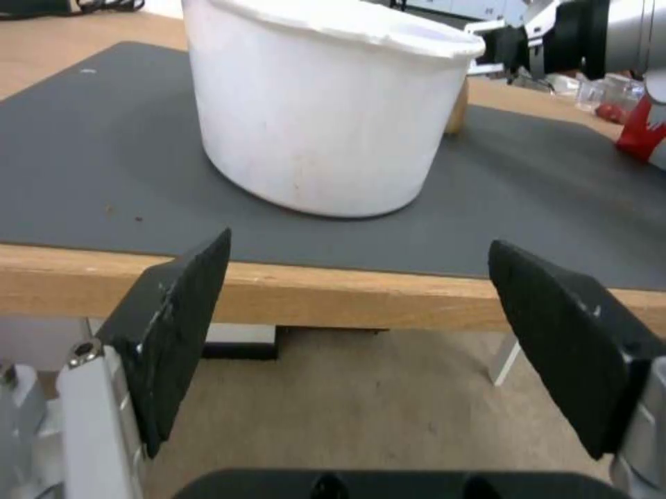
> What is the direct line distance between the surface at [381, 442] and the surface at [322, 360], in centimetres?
Just about 28.5 centimetres.
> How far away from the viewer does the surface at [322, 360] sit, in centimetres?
It's 117.7 centimetres away.
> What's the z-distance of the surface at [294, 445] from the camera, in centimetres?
About 96.1 centimetres from the camera.
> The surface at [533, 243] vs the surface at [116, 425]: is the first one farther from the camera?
Yes
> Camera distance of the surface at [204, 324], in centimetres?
About 10.8 centimetres from the camera.
